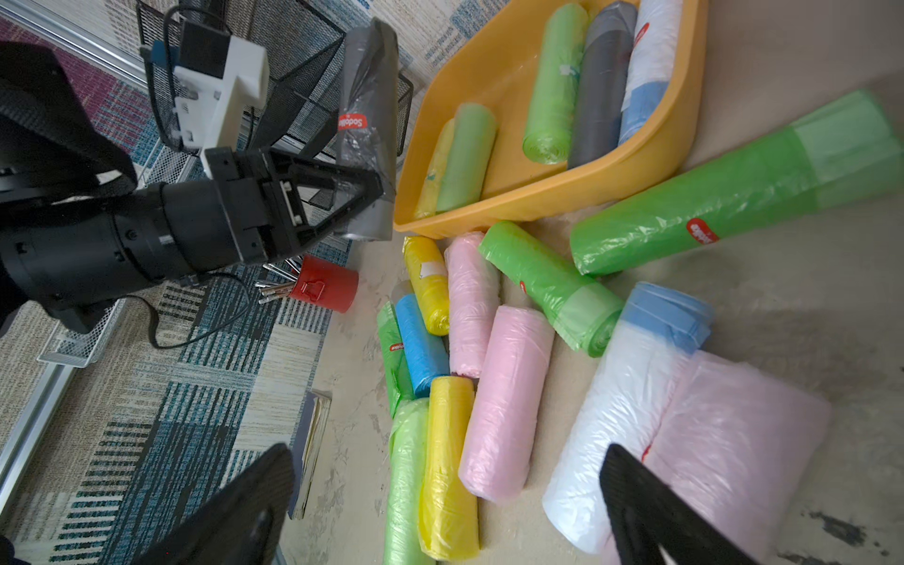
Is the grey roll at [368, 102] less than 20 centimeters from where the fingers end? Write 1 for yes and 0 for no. 0
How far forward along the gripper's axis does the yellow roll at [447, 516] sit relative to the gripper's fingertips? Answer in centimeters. roughly 8.9 centimeters
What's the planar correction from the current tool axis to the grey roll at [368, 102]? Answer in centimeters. 6.2 centimeters to the left, 9.3 centimeters up
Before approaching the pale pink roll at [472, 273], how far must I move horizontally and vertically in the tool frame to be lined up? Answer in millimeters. 24 millimeters to the right, 51 millimeters down
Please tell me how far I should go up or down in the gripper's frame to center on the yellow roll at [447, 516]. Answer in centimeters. 19.0 centimeters down
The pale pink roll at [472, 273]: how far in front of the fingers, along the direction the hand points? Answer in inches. roughly 9.0 inches
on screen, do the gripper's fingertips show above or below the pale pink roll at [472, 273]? below
